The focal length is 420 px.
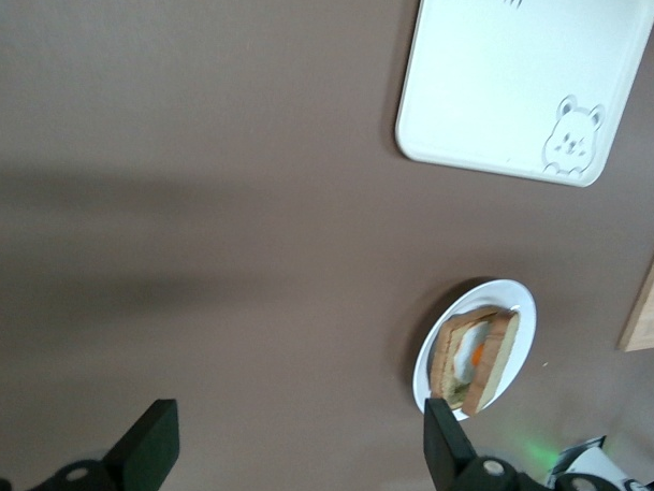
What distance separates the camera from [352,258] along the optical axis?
0.457 meters

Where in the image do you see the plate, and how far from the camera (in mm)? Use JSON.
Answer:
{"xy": [519, 306], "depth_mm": 586}

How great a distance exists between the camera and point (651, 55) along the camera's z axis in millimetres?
591

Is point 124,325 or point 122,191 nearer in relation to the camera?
point 122,191

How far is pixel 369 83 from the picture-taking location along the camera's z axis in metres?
0.402

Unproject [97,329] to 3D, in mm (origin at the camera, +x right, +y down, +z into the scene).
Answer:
(-197, 72, 355)

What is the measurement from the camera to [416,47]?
15.95 inches

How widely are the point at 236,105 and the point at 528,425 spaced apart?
0.768m

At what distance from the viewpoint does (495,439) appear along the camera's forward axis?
0.727 metres

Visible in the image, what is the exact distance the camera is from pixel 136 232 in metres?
0.346

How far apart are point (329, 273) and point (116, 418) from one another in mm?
248

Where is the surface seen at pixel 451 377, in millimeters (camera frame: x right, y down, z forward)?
(165, 176, 548)

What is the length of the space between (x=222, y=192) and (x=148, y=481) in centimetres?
27.3

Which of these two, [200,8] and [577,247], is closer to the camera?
[200,8]

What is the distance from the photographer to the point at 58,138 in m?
0.301

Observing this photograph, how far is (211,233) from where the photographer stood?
14.79 inches

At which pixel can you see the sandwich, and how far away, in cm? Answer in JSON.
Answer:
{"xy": [478, 358], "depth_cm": 55.5}

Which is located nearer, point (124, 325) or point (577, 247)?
point (124, 325)

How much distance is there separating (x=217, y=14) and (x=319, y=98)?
0.108 m
